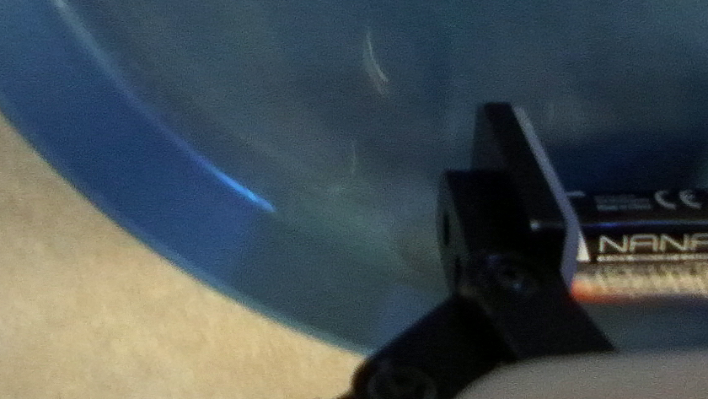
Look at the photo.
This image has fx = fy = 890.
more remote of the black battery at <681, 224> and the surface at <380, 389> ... The black battery at <681, 224>.
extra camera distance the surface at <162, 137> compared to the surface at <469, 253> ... 4.1 cm.
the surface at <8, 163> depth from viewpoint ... 18.3 cm.
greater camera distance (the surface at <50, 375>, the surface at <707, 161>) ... The surface at <50, 375>.
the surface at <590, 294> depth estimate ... 17.0 cm.
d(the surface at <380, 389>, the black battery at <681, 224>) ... 7.9 cm.
